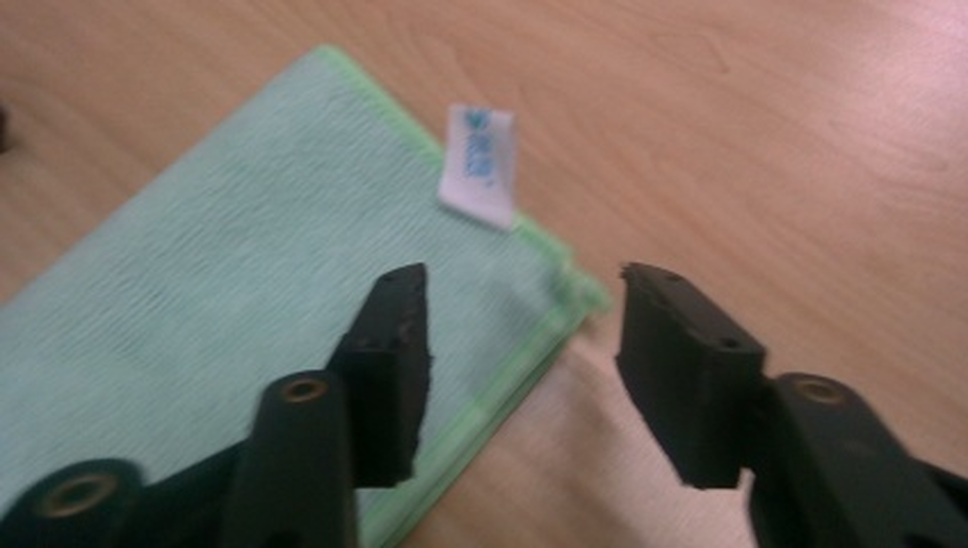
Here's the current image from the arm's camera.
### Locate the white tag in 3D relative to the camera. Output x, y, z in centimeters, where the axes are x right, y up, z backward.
(-0.2, 2.5, -15.3)

